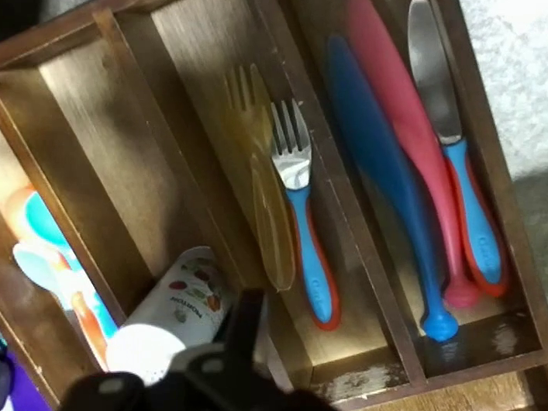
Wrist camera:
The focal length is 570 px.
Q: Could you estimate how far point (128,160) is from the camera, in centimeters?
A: 33.1 centimeters
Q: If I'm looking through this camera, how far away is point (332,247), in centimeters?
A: 31.7 centimeters
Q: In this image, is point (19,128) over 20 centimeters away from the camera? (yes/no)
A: yes
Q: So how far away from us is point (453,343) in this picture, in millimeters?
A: 291 millimeters
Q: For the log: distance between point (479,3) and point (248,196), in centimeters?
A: 71.9 centimeters
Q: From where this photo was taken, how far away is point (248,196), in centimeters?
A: 32.6 centimeters
